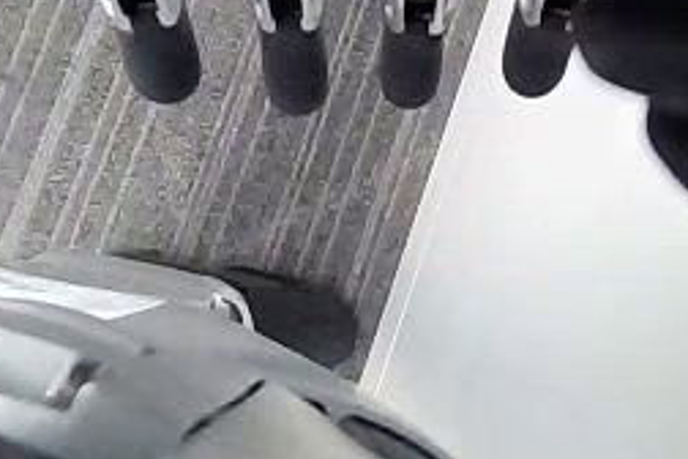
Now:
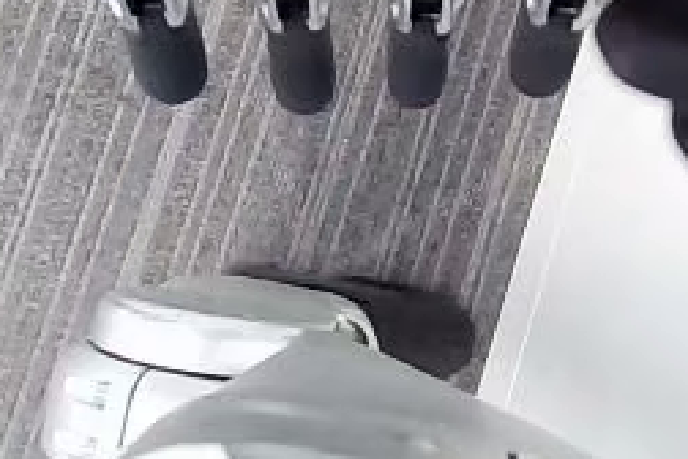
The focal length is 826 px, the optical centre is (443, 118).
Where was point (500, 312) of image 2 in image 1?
[385, 306]
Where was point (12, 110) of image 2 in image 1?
out of view
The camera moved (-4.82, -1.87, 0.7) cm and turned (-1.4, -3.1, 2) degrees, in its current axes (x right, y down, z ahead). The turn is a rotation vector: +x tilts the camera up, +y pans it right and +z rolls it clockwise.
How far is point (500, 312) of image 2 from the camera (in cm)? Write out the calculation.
Same point in image 1: (385, 306)
Lens distortion: small
Corrected for the turn = (385, 306) rotated by (1.4, 3.1, -2) degrees = (436, 286)
Parallax in x = 436 - 500 = -64 px
Pixels from centre = 436 - 443 = -7 px
Depth = (focal length * move right - pixels from centre * move ahead) / parallax = (826 * (-4.82) - (-7) * 0.7) / (-64) = (-3981.32 - (-4.9)) / (-64) = -3976.42 / (-64) = 62.1 cm
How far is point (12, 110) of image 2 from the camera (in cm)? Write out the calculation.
Same point in image 1: out of view, so can't triangulate
Estimated depth ~ 58.3 cm
